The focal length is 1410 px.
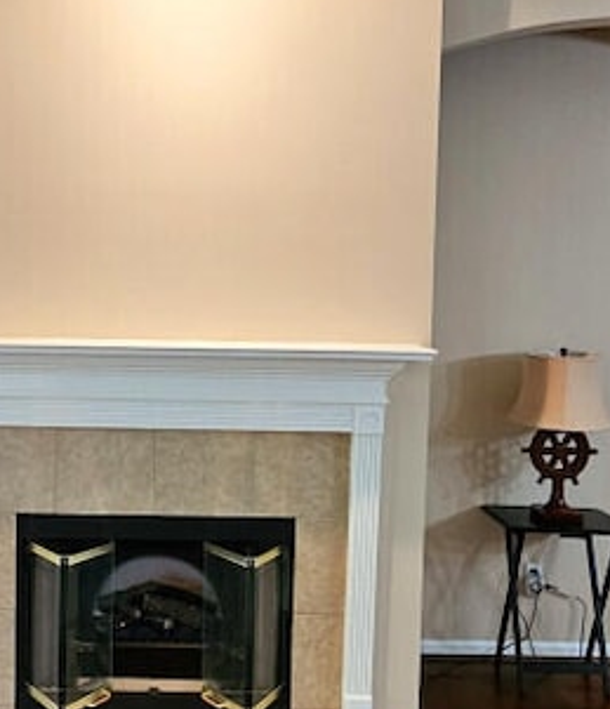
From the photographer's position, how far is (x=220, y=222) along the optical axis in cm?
445

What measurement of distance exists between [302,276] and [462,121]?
1.43 m

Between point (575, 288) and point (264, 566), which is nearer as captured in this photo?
point (264, 566)

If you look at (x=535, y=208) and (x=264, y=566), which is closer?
(x=264, y=566)

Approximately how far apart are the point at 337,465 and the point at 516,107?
1845mm

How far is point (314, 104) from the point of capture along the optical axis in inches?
176

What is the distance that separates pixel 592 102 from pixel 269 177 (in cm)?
176

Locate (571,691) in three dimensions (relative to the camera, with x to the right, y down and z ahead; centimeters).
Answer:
(98, 125, 522)

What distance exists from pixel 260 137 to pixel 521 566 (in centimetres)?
213

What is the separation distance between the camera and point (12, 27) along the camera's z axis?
4.38 meters

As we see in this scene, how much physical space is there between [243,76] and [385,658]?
1.89m

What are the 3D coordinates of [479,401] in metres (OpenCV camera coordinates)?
(0.68, 0.19, 5.64)

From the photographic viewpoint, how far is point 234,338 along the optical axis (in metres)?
4.45

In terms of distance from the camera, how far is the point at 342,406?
174 inches

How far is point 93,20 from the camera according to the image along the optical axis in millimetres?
4402

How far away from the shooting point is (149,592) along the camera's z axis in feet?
14.7

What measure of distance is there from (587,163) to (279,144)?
1.68 metres

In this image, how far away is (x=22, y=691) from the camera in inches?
172

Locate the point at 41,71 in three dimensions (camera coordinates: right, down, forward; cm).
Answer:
(-81, -86, 439)

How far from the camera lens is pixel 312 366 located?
4362mm
